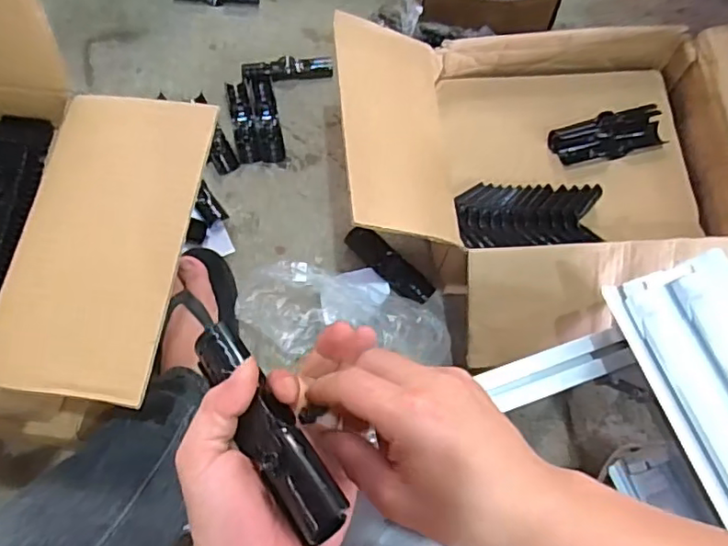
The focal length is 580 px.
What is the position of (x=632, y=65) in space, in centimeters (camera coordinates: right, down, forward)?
(35.6, -27.5, 80.9)

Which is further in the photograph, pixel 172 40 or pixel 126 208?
pixel 172 40

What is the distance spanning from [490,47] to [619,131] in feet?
0.633

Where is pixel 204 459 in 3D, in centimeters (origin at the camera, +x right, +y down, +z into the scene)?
(-8.1, 9.5, 28.8)

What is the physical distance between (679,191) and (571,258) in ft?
0.711

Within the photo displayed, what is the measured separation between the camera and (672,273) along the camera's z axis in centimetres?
55.6

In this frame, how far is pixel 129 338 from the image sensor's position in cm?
41.8

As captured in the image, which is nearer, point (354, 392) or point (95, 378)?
point (354, 392)

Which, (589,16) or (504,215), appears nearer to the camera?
(504,215)

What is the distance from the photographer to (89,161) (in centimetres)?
47.7

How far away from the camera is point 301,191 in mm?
801

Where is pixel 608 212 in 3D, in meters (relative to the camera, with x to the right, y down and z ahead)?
(0.297, -0.072, 0.733)

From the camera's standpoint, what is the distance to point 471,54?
2.499 feet

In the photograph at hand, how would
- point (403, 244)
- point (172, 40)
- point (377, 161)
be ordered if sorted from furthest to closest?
point (172, 40)
point (403, 244)
point (377, 161)

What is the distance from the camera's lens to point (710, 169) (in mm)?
744

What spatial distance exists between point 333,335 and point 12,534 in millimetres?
261

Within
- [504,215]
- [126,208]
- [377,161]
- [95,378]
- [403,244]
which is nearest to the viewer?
[95,378]

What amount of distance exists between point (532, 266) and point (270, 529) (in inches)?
17.32

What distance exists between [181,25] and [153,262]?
0.599 m

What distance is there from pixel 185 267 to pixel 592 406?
20.21 inches

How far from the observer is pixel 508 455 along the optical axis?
27.6cm

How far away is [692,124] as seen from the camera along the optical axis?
2.534 ft

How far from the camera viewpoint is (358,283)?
73.9 cm
